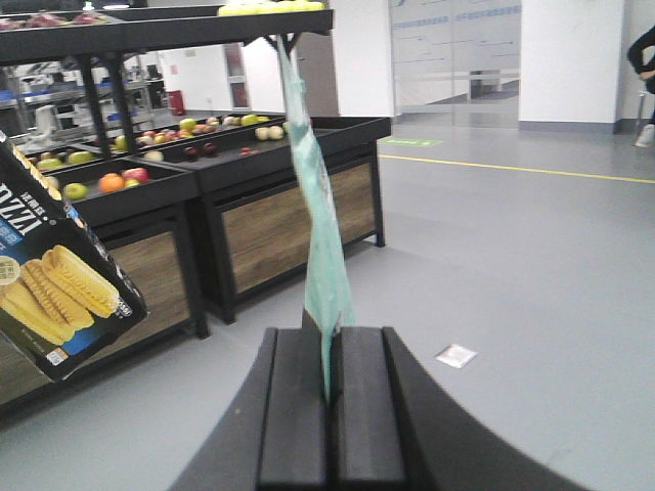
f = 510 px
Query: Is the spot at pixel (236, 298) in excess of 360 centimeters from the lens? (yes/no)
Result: no
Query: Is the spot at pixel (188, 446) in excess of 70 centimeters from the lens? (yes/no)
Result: yes
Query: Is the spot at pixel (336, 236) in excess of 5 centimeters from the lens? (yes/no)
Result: yes
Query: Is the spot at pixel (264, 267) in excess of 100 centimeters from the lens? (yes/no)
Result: yes
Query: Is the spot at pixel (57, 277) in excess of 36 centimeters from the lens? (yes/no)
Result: no
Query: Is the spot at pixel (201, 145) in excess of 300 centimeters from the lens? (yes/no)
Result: no
